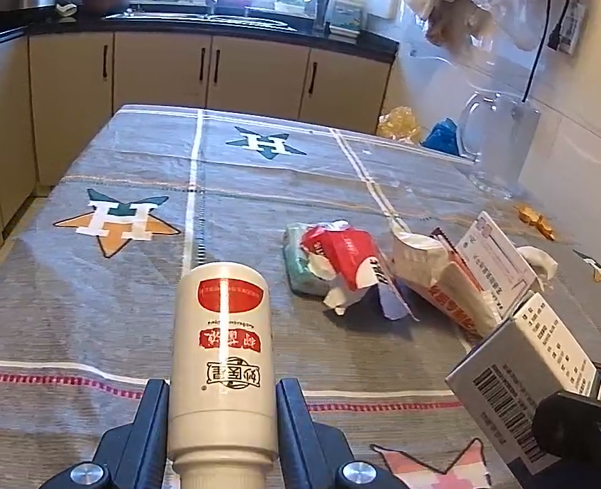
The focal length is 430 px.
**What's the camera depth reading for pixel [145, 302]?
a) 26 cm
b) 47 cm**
a)

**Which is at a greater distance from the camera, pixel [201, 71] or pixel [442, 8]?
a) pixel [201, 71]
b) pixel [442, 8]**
a)

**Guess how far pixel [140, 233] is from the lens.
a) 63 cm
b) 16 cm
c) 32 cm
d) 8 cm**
c)

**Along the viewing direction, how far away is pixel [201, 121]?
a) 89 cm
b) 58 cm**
b)

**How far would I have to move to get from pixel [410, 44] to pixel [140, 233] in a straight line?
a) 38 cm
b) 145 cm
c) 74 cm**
b)

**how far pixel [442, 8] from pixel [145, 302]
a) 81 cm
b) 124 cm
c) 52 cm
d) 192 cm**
b)

